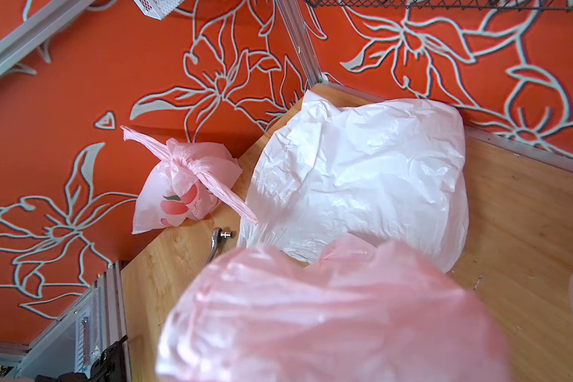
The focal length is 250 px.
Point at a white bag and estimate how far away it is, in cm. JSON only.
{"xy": [359, 170], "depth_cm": 44.0}
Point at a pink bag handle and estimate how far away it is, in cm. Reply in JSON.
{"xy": [218, 189], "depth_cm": 46.3}
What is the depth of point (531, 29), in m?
0.311
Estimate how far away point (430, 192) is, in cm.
36.0
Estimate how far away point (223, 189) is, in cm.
45.7
